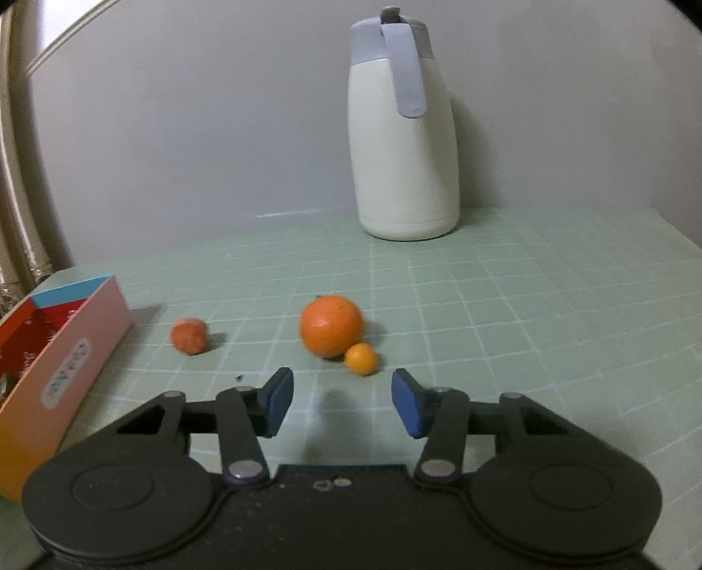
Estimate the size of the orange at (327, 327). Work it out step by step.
Real size: about 4.1 cm
Edges: (303, 342), (358, 309)
Size in the image = sqrt((358 - 303)^2 + (342 - 309)^2) = 64 px
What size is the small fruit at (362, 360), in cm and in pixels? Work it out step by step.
Real size: about 2.1 cm
Edges: (350, 347), (373, 371)
Size in the image = sqrt((373 - 350)^2 + (371 - 347)^2) = 33 px
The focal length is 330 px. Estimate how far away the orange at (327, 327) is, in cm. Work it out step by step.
Distance = focal length * real size / size in the image = 330 * 4.1 / 64 = 21.1 cm
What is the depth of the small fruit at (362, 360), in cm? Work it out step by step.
Distance = focal length * real size / size in the image = 330 * 2.1 / 33 = 21.0 cm
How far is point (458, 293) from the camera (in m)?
0.267
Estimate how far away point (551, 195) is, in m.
0.436
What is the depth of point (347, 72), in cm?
38.6
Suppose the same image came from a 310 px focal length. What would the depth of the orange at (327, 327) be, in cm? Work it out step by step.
Distance = focal length * real size / size in the image = 310 * 4.1 / 64 = 19.9 cm
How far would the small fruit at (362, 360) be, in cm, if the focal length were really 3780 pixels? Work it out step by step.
Distance = focal length * real size / size in the image = 3780 * 2.1 / 33 = 240.5 cm
